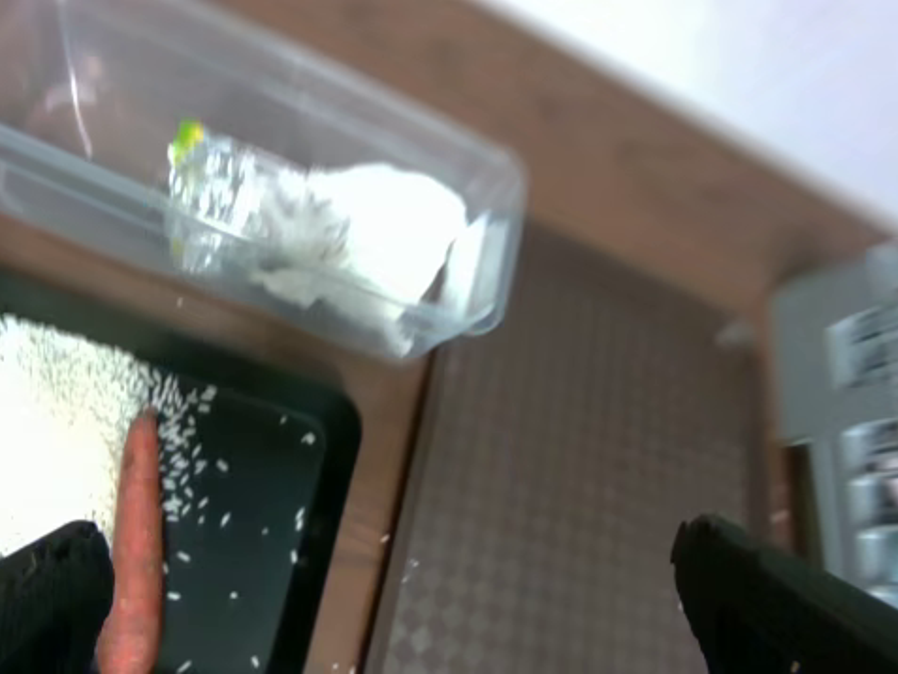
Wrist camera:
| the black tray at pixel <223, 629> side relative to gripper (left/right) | left |
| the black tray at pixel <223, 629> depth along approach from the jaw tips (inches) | 6 |
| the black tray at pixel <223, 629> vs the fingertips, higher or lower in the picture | lower |
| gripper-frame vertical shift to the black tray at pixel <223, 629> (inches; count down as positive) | 8 |
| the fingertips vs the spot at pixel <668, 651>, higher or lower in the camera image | higher |
